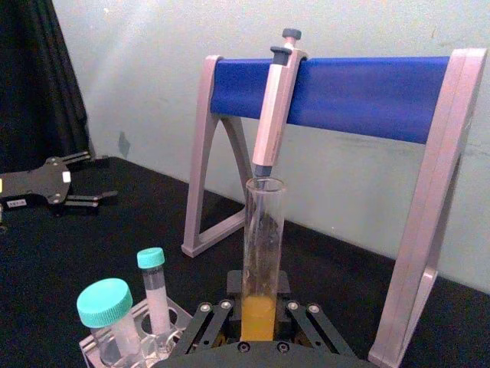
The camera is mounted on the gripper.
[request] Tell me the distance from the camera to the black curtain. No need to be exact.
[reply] 89 cm.
